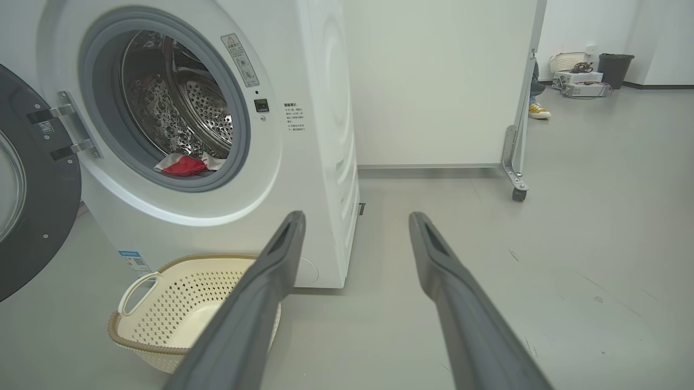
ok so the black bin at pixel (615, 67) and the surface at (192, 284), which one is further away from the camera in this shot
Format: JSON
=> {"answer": "black bin at pixel (615, 67)"}
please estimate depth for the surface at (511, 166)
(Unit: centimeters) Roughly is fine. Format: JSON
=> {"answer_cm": 107}
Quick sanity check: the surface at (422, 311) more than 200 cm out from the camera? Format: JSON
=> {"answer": false}
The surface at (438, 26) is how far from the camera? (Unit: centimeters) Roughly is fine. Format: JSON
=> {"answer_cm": 86}
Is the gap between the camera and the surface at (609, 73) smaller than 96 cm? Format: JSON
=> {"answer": false}
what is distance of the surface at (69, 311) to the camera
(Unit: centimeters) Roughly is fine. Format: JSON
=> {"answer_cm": 71}
